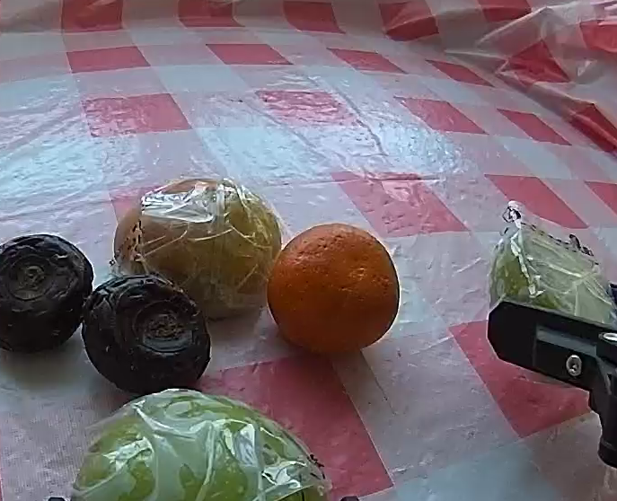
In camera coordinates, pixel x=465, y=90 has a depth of 49.4 centimetres.
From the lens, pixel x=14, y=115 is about 29.7 centimetres away.
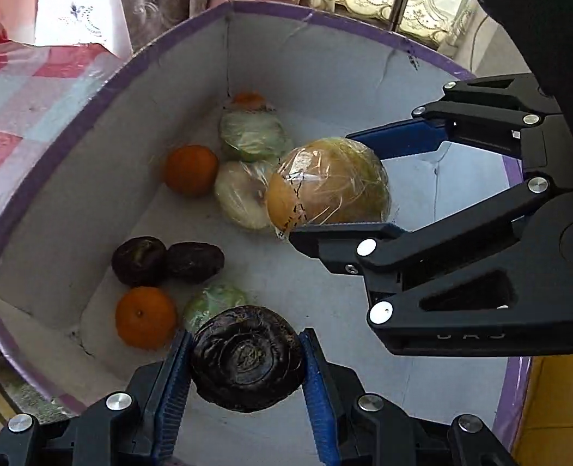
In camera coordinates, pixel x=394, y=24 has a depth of 115.1 centimetres.
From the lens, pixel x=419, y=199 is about 30.0 centimetres away.
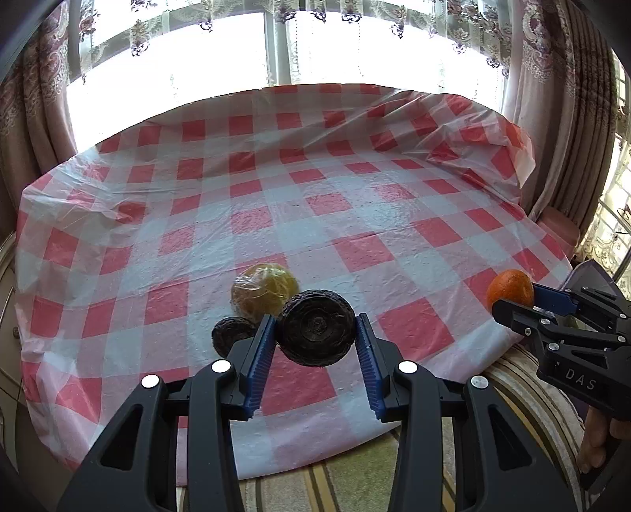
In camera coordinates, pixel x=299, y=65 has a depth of 51.8 centimetres.
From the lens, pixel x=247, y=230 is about 31.0 centimetres away.
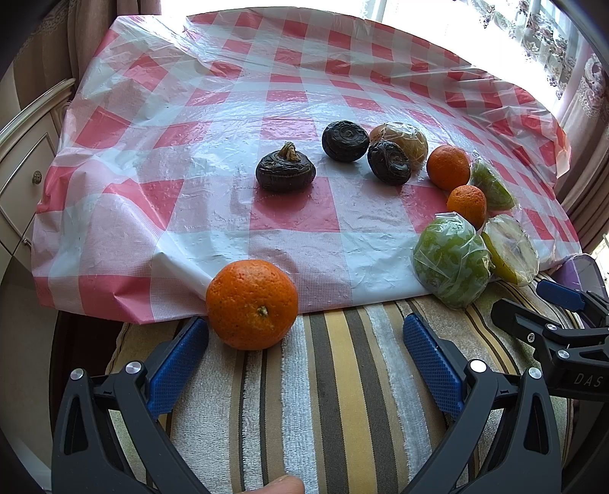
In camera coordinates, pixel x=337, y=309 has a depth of 12.0 centimetres.
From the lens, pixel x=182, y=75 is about 24.5 centimetres away.
